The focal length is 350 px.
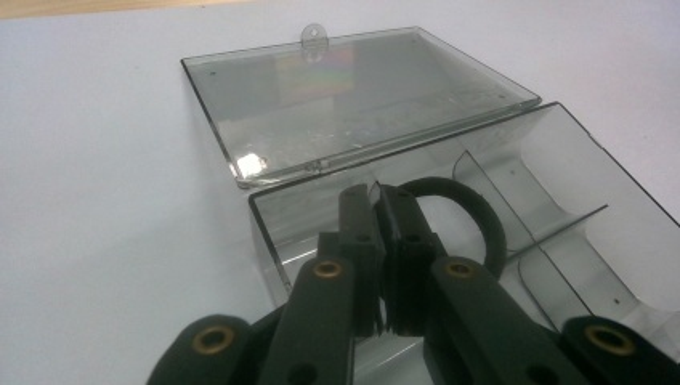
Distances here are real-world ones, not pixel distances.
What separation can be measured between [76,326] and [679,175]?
380 millimetres

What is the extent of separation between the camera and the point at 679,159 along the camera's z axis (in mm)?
267

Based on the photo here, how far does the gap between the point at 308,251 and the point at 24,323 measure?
111 mm

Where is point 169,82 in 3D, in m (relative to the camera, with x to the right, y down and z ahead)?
(-0.100, -0.064, 0.202)

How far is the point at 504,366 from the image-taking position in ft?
0.158

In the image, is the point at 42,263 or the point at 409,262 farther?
the point at 42,263

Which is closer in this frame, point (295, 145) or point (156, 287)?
point (156, 287)

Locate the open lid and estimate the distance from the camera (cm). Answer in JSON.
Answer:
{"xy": [353, 97], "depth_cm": 22.4}

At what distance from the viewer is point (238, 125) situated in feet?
0.633

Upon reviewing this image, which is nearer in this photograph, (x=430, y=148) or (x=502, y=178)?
(x=430, y=148)

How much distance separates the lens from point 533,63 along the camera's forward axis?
29.4 cm

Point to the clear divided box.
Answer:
(515, 241)

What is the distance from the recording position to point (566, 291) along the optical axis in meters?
0.184

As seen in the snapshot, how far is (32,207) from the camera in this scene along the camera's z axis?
0.499 feet

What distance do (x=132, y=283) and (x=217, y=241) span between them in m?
0.037

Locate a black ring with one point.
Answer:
[472,218]

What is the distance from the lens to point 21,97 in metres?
0.179

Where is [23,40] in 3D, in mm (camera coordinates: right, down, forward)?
(-182, -87, 199)

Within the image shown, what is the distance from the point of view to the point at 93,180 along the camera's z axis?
0.164 m

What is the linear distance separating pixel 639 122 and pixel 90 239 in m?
0.384
